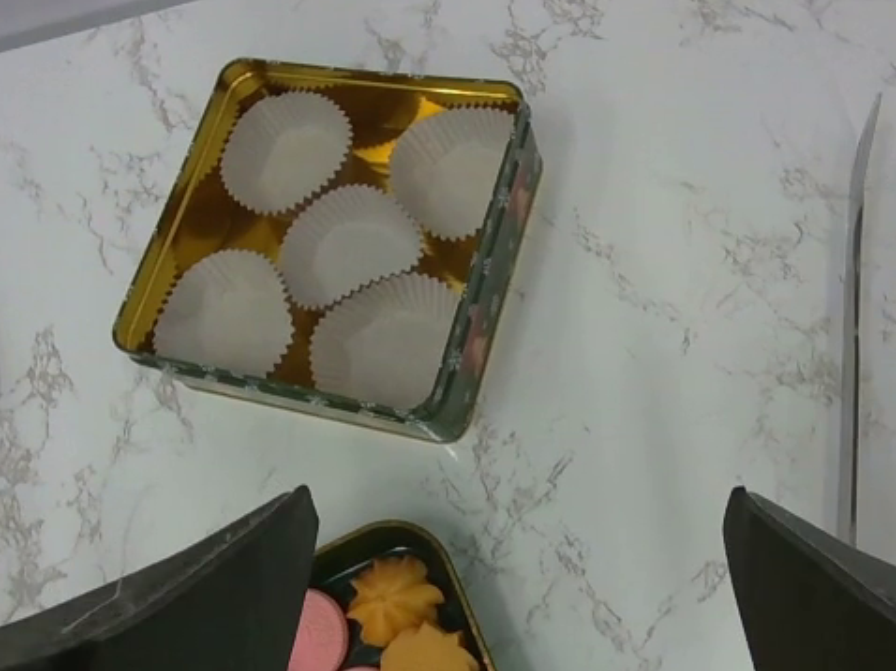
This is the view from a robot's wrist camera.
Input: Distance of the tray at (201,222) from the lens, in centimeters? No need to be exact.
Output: 38
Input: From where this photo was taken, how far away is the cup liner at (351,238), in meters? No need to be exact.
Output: 0.36
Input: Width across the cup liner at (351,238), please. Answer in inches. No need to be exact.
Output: 3
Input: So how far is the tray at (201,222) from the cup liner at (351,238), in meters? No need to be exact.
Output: 0.09
